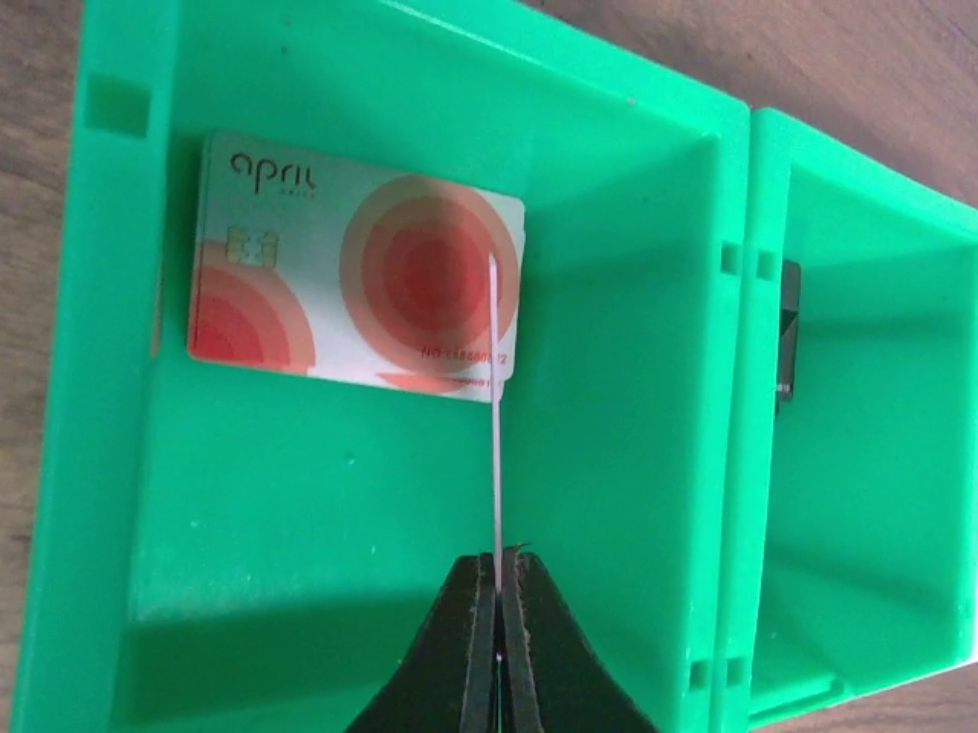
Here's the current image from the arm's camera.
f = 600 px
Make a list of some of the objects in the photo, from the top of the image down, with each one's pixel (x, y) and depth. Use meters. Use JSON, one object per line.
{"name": "black plastic object", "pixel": [790, 278], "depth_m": 0.225}
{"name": "green plastic bin", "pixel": [219, 548], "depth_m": 0.150}
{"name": "green plastic bin", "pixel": [850, 548], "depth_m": 0.213}

